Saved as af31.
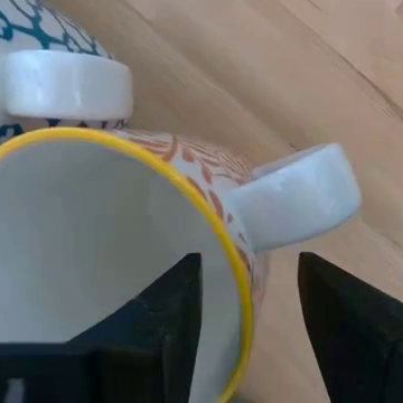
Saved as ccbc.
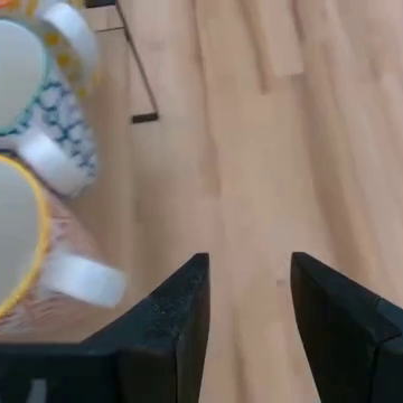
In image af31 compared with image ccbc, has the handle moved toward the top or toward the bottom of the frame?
toward the top
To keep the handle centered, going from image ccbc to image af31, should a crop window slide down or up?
up
